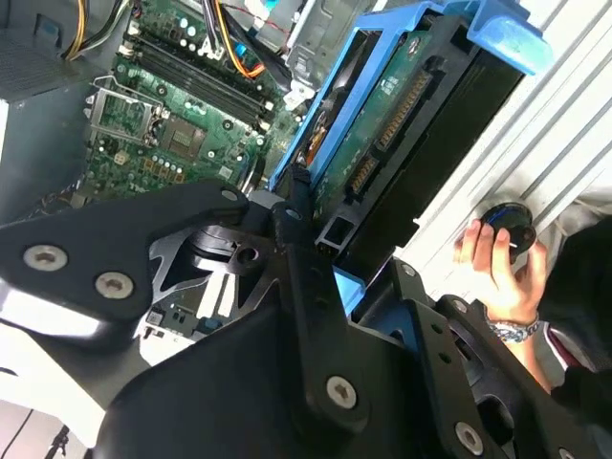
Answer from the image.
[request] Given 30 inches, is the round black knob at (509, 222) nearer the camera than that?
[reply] Yes.
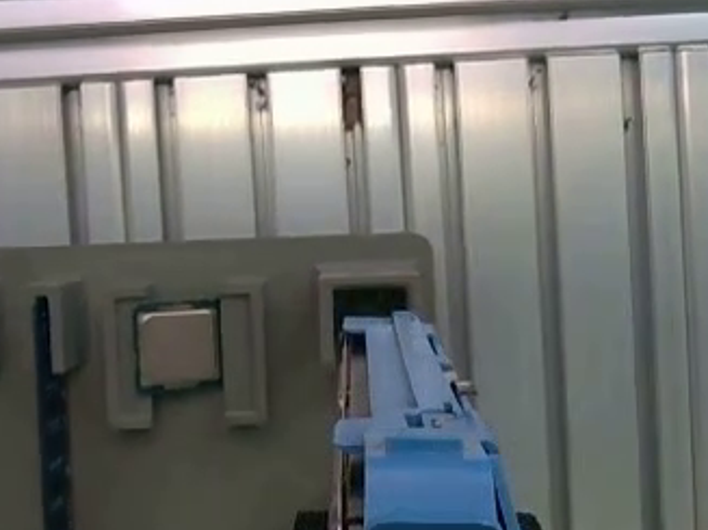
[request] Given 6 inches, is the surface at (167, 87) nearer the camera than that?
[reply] No.
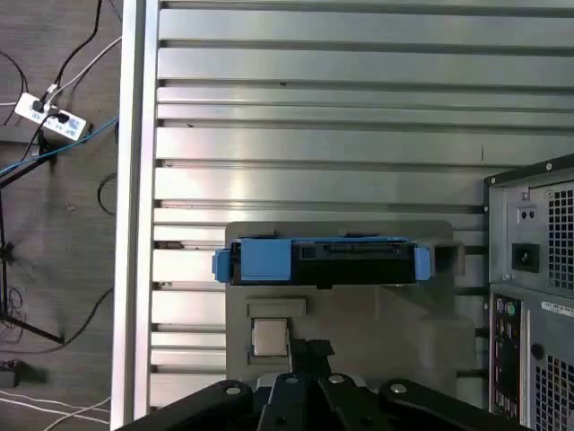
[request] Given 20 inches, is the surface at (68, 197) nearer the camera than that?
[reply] No.
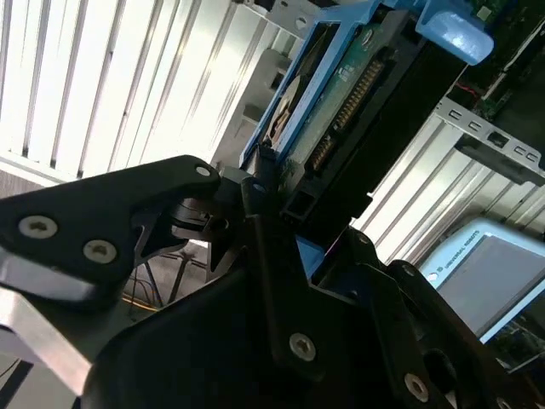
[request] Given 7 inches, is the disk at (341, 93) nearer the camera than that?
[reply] Yes.
